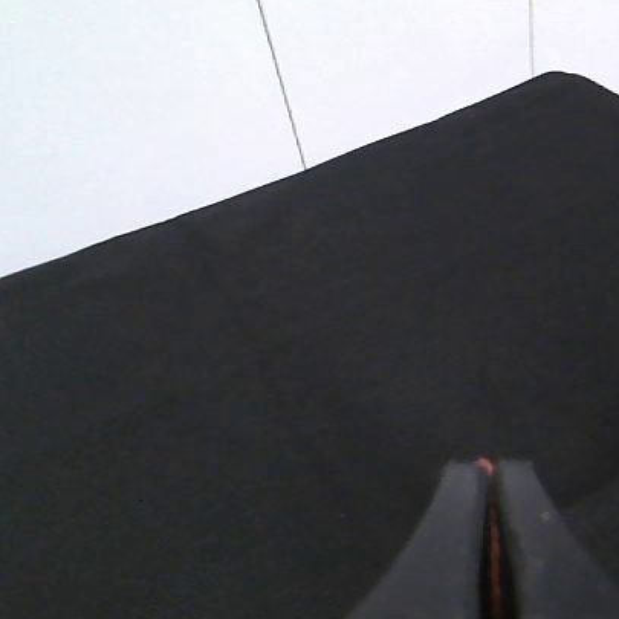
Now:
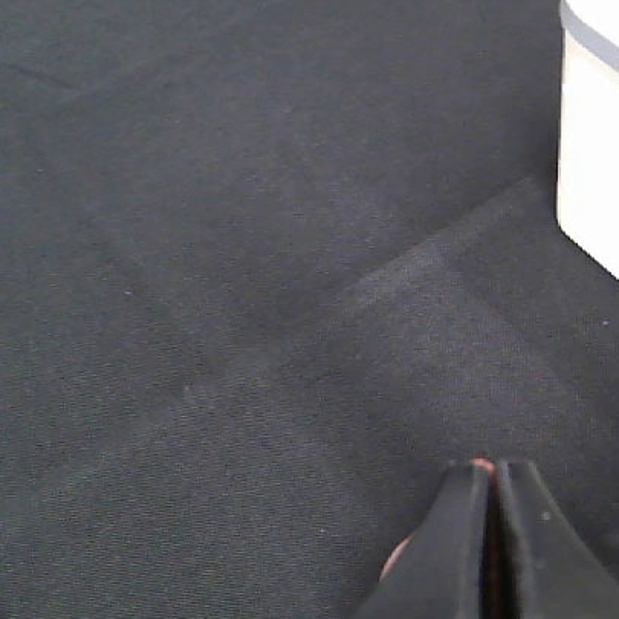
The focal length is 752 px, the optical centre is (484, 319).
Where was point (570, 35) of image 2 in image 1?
out of view
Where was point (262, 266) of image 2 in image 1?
hidden
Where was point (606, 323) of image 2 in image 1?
out of view
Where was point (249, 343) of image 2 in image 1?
hidden
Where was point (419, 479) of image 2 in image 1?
out of view
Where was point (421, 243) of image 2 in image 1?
[616, 477]
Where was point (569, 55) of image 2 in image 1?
out of view
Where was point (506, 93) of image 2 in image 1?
out of view
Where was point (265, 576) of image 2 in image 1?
out of view
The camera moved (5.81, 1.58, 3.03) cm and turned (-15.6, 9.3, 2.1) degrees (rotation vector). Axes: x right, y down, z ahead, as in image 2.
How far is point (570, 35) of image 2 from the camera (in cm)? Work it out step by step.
Match in image 1: out of view, so can't triangulate
Estimated depth ≈ 46.4 cm
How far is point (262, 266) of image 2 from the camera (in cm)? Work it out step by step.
Match in image 1: hidden, so can't triangulate
Estimated depth ≈ 59.9 cm
